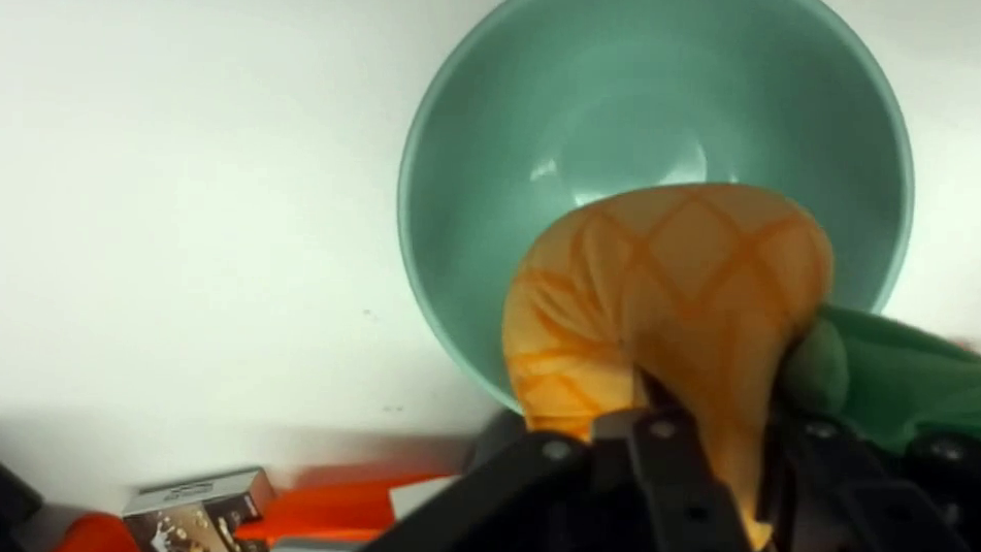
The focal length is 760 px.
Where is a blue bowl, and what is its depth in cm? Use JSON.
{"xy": [509, 115], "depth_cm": 27.5}
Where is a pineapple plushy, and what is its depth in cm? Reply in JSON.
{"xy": [685, 260], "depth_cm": 15.0}
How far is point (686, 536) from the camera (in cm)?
9.4
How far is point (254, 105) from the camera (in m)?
0.328
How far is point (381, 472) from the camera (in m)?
0.405
